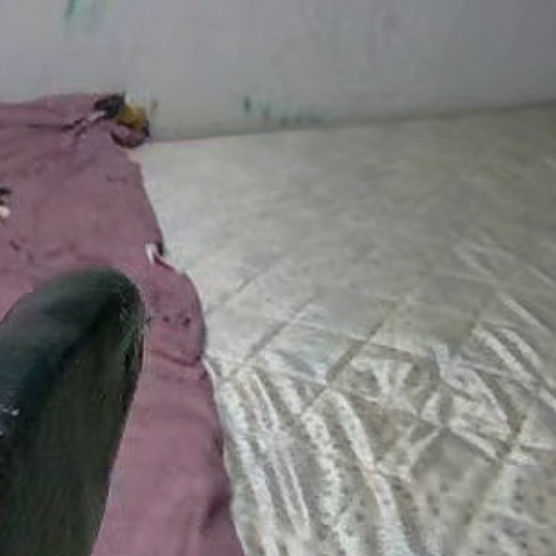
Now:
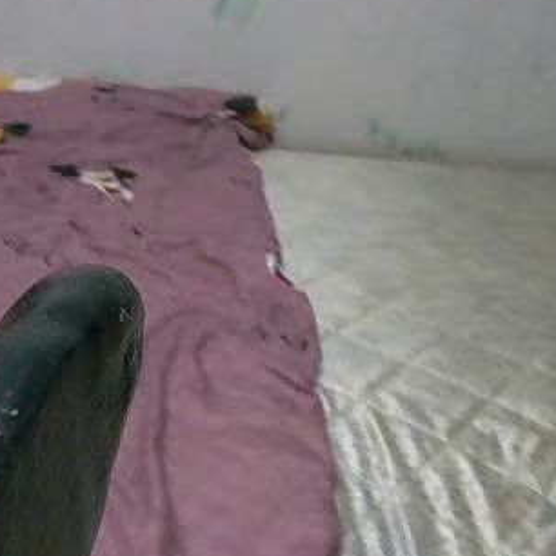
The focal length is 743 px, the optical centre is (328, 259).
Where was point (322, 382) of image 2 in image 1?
[209, 353]
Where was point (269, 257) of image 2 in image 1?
[149, 246]
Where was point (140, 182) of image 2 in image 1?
[16, 197]
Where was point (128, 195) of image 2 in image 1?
[4, 212]
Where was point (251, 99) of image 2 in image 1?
[118, 96]
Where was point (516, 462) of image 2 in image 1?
[391, 390]
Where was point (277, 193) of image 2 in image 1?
[156, 184]
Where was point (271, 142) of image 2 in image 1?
[148, 136]
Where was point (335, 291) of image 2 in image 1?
[217, 267]
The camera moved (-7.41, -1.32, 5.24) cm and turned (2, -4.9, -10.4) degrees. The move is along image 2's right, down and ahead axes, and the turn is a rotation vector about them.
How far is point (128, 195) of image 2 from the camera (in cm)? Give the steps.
In image 1: (4, 212)
Lens distortion: small
Corrected for the turn = (4, 212) rotated by (-2, 4.9, 10.4) degrees = (88, 189)
Shift in x = 88 − 128 = -40 px
Pixels from centre = 88 − 328 = -240 px
Depth = (focal length × move right − pixels from centre × move ahead) ÷ shift = (743 × (-7.41) − (-240) × 5.24) ÷ (-40) = (-5505.63 − (-1257.6)) ÷ (-40) = -4248.03 ÷ (-40) = 106.2 cm
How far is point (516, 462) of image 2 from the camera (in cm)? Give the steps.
In image 1: (391, 390)
Lens distortion: small
Corrected for the turn = (391, 390) rotated by (-2, 4.9, 10.4) degrees = (428, 433)
Shift in x = 428 − 516 = -88 px
Pixels from centre = 428 − 328 = 100 px
Depth = (focal length × move right − pixels from centre × move ahead) ÷ shift = (743 × (-7.41) − 100 × 5.24) ÷ (-88) = (-5505.63 − 524) ÷ (-88) = -6029.63 ÷ (-88) = 68.5 cm
